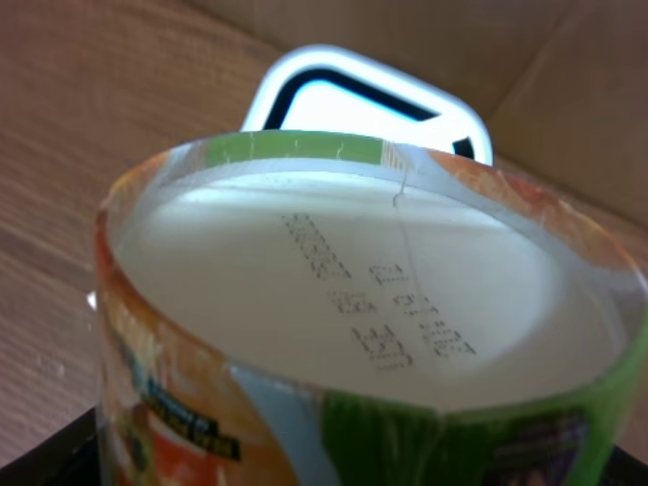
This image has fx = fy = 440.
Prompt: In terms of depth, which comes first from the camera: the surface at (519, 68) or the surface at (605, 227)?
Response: The surface at (519, 68) is closest.

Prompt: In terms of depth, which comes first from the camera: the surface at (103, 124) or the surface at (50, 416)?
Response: The surface at (50, 416) is closest.

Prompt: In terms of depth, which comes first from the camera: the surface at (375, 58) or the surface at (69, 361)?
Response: The surface at (69, 361) is closest.

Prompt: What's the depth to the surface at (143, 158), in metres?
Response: Looks like 0.235 meters.

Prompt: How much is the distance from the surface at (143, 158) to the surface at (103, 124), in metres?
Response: Straight line: 0.031 meters.

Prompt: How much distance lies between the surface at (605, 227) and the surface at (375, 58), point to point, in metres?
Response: It comes to 0.161 meters.

